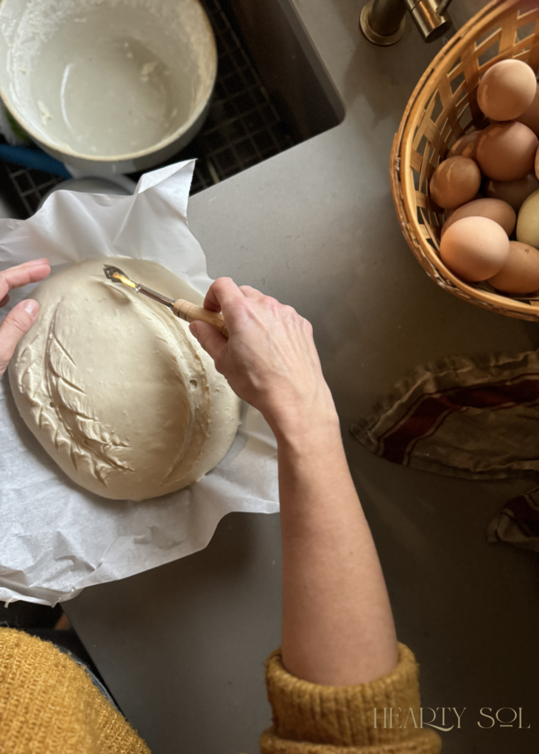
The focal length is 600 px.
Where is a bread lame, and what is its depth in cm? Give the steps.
Pixel: (174, 305)
Edge pixels: (103, 269), (227, 330)
Apparent size = √((227 − 103)² + (330 − 269)²) = 138 px
Real size ≈ 11.5 cm
Distance = focal length × real size ÷ apparent size = 600 × 11.5 ÷ 138 = 50.0 cm
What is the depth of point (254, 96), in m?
0.728
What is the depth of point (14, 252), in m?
0.555
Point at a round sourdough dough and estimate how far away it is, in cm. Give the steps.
Pixel: (122, 383)
Edge pixels: (57, 275), (181, 487)
Apparent size = √((181 − 57)² + (487 − 275)²) = 246 px
Real size ≈ 22.4 cm
Distance = focal length × real size ÷ apparent size = 600 × 22.4 ÷ 246 = 54.6 cm
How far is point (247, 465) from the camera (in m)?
0.562
